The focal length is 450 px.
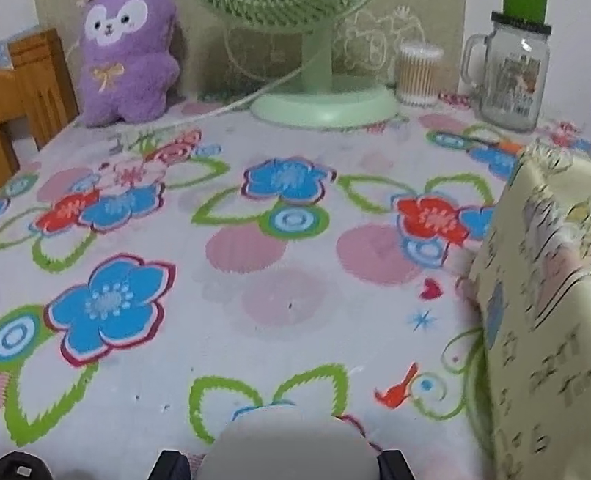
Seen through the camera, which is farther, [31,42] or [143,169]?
[31,42]

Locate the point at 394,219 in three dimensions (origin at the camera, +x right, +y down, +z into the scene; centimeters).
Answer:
(7.0, -1.6, 32.1)

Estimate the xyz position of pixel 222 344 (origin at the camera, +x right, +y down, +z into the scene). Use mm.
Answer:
(-38, 54, 227)

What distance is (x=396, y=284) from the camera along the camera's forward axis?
0.262 m

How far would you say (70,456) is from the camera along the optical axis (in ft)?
0.566

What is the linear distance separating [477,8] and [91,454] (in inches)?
25.92

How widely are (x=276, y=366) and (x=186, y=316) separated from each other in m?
0.064

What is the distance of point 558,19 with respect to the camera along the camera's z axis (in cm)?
52.4

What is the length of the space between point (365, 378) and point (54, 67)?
59.8 centimetres

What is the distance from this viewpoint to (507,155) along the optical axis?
0.426 metres

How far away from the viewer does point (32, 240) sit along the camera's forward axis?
0.328 metres

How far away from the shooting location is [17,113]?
1.921 ft

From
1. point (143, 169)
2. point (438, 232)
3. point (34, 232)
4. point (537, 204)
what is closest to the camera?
point (537, 204)

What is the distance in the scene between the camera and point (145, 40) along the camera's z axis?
1.619 ft

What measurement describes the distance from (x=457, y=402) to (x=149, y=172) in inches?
13.01

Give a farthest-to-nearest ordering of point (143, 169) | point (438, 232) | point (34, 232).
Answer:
point (143, 169) → point (34, 232) → point (438, 232)

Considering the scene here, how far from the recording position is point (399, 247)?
0.292 meters

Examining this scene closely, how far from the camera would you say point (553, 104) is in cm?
59.8

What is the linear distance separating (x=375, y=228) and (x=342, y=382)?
0.135 meters

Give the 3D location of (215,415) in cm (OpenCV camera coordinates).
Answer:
(-3.7, 7.8, 19.1)

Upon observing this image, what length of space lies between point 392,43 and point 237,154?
31.2 cm

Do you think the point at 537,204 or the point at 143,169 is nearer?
the point at 537,204

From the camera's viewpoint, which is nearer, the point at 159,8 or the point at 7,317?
the point at 7,317
